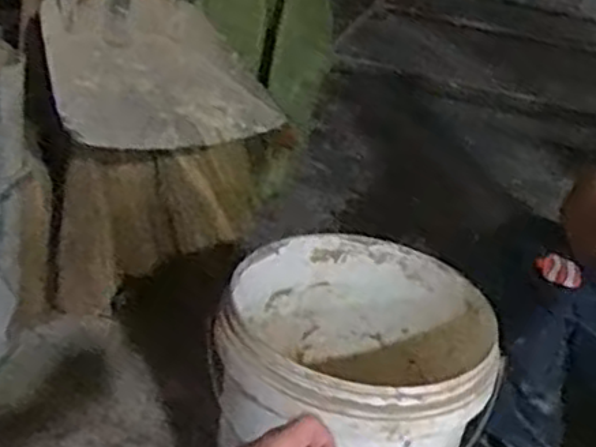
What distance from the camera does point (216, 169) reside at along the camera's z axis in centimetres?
149.5

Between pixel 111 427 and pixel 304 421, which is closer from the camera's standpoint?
pixel 304 421

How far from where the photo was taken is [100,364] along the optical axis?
1.296 metres

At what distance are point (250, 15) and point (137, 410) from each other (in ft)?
2.829

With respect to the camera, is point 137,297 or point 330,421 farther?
point 137,297

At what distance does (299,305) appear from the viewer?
3.649ft

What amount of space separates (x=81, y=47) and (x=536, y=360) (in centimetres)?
71.2

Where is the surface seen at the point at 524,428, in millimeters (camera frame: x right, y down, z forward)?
(294, 267, 1116)

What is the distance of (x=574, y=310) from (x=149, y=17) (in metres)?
0.713

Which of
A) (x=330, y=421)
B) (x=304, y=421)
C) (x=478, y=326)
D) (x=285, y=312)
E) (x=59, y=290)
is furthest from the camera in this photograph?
(x=59, y=290)

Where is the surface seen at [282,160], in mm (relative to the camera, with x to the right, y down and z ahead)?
(-30, -129, 1763)

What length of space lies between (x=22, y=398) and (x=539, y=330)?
68.9cm

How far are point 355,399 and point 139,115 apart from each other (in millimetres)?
517

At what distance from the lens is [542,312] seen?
3.639 feet

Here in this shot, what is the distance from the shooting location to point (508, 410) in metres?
1.112

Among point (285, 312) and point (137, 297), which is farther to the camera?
point (137, 297)

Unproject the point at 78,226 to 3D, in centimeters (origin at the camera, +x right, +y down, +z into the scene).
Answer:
(-31.5, 0.5, 126.3)

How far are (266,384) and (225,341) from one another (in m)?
0.095

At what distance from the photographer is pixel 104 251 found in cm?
129.8

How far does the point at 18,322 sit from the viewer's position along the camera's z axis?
125.7cm

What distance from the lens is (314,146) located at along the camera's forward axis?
8.094 ft

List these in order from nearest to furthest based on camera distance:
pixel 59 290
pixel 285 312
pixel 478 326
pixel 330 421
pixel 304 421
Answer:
pixel 304 421, pixel 330 421, pixel 478 326, pixel 285 312, pixel 59 290

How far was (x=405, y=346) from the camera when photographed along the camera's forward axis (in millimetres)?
1112
